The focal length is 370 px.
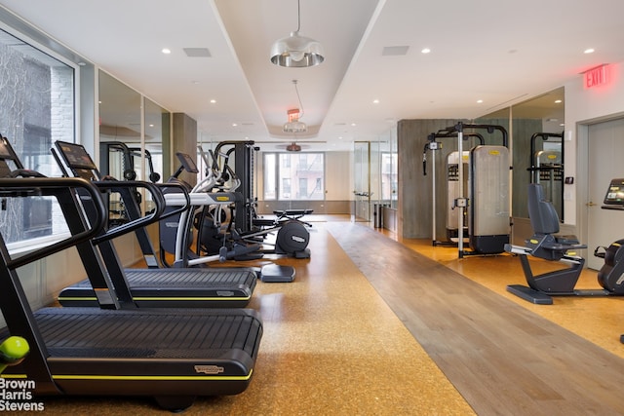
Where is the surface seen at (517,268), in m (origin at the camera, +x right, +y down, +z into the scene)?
(3.04, 0.89, 5.40)

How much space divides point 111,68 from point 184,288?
368cm

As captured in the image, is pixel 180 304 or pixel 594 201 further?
pixel 594 201

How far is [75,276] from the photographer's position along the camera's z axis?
4.39 meters

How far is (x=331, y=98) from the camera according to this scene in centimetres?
851

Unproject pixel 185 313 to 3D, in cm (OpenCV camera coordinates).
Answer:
(-85, 70, 244)

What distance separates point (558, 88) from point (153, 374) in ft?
22.7

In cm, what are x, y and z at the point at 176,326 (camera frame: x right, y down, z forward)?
(-83, 73, 223)

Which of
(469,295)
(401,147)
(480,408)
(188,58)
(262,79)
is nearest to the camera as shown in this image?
(480,408)

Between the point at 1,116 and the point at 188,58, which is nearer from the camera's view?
the point at 1,116

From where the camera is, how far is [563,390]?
6.98 feet

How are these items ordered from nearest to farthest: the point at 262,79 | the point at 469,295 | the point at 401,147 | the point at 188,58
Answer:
the point at 469,295 < the point at 188,58 < the point at 262,79 < the point at 401,147

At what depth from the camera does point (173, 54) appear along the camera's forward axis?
4598 millimetres

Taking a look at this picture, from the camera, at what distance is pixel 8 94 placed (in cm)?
377

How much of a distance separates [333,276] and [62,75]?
436 centimetres

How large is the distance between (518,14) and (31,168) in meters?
5.39

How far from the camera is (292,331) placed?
116 inches

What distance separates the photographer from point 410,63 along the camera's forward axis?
16.2 feet

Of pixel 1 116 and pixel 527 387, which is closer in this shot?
pixel 527 387

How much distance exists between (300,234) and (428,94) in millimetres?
3329

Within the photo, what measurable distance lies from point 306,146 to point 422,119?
22.5 ft

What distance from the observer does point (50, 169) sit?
4340 millimetres

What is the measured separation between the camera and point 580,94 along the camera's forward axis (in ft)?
17.8
